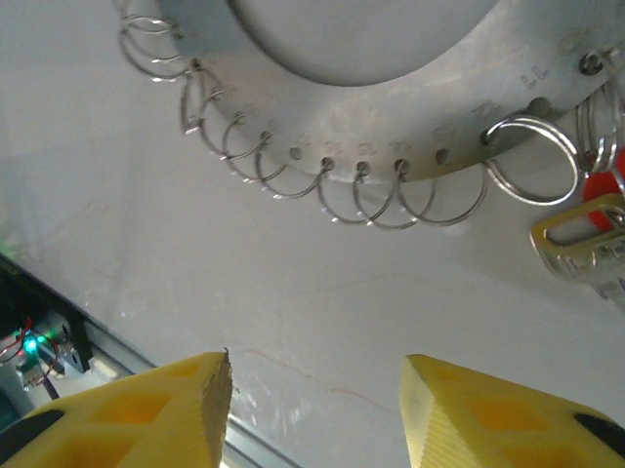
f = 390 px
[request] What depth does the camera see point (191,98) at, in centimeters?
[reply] Roughly 14.1 centimeters.
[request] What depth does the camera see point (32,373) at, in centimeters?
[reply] Roughly 34.7 centimeters.
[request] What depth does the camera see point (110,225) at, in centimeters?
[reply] Roughly 21.1 centimeters.
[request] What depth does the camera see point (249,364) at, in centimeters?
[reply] Roughly 19.8 centimeters.
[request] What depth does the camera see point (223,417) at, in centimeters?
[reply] Roughly 8.9 centimeters.
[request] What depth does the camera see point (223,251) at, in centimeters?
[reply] Roughly 16.9 centimeters.
